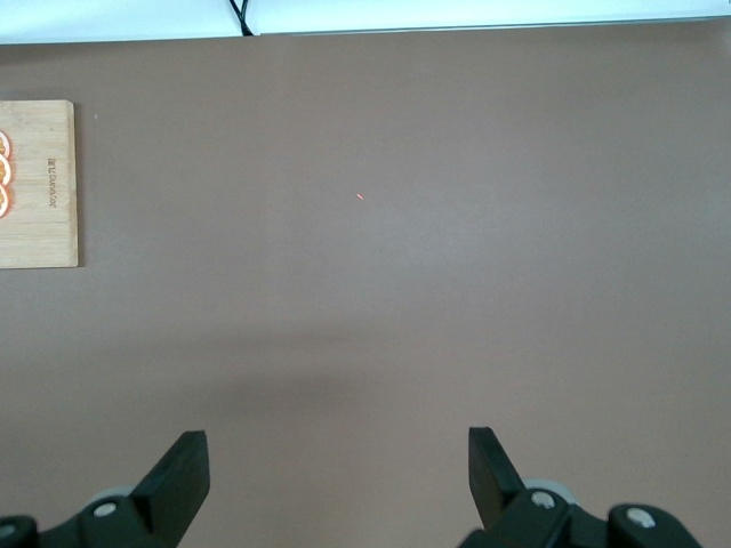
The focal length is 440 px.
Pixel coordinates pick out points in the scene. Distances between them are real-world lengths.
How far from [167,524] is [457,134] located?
0.617 m

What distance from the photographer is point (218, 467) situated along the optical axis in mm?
645

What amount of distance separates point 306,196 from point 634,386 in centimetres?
55.2

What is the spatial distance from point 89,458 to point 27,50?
23.85 inches

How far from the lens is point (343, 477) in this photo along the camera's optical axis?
2.113 feet

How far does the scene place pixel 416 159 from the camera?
64.1 centimetres

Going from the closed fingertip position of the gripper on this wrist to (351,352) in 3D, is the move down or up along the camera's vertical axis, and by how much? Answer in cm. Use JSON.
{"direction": "down", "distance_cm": 5.1}

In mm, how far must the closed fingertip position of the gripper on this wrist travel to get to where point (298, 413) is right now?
509

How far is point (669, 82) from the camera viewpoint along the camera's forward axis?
63.7 cm

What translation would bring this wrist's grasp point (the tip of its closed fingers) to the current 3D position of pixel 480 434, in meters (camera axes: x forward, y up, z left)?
(-0.010, 0.004, -0.050)

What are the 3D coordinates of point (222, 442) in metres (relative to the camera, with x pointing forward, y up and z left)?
(0.645, -0.245, 0.214)

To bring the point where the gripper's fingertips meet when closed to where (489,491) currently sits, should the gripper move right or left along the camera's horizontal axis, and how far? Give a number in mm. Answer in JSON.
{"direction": "right", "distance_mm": 45}

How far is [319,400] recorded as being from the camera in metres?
0.644

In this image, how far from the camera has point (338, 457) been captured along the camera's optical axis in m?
0.644

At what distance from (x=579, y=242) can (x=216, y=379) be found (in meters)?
0.566

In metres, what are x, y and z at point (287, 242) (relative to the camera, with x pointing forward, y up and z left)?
(0.643, 0.048, 0.118)

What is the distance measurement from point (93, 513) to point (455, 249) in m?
0.580

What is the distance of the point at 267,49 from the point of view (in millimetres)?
641

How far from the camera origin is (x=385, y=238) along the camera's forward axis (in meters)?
0.642

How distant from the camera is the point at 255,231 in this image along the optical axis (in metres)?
0.643

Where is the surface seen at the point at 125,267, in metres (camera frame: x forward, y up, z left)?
(0.644, 0.012, 0.357)

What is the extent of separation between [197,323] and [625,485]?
670 mm
